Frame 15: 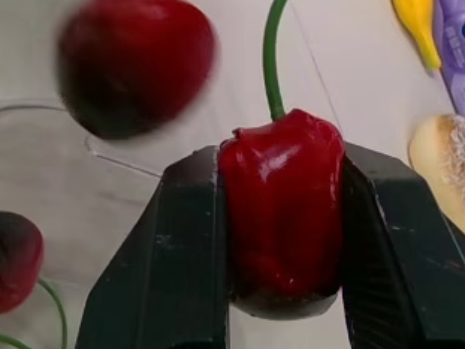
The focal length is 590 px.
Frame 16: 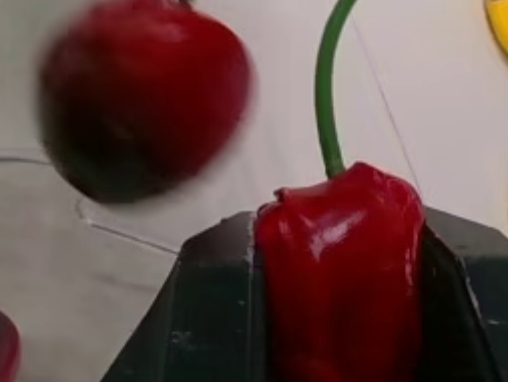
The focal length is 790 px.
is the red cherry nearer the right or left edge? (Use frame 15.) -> left
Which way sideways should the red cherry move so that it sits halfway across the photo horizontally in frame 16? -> right
